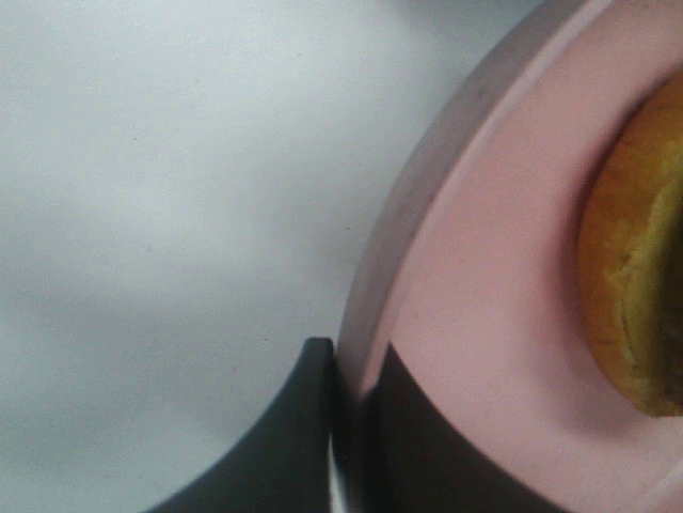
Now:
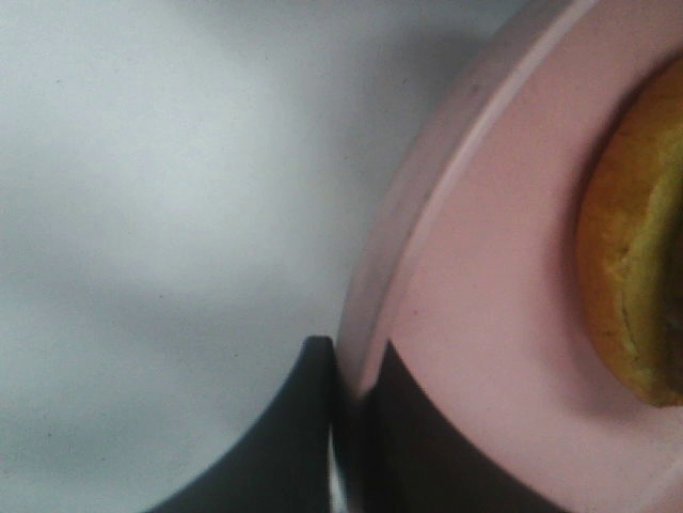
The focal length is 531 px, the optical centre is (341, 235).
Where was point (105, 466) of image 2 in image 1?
hidden
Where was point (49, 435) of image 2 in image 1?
[259, 347]
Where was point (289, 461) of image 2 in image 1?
on the gripper
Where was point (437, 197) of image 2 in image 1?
moved
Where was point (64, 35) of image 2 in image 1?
[297, 26]
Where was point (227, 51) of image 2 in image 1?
[403, 37]
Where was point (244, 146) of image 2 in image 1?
[409, 114]
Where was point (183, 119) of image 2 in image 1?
[369, 91]
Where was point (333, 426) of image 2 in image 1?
on the gripper
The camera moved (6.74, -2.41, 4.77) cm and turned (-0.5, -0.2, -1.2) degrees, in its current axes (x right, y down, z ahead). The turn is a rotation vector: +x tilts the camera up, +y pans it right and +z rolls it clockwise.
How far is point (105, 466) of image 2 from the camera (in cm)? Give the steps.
Same point in image 1: hidden, so can't triangulate
Estimated depth ≈ 20.6 cm
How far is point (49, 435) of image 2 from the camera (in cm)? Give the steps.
Same point in image 1: (259, 347)
Lens distortion: small
Without the rotation = (259, 347) rotated by (0.5, 0.2, 1.2) degrees = (259, 340)
Disparity in x = 259 - 49 = 210 px
Pixels from centre = 259 - 341 = -82 px
Depth = (focal length × move right - pixels from centre × move ahead) / disparity = (531 × 6.74 - (-82) × 4.77) / 210 = (3578.94 - (-391.14)) / 210 = 3970.08 / 210 = 18.9 cm
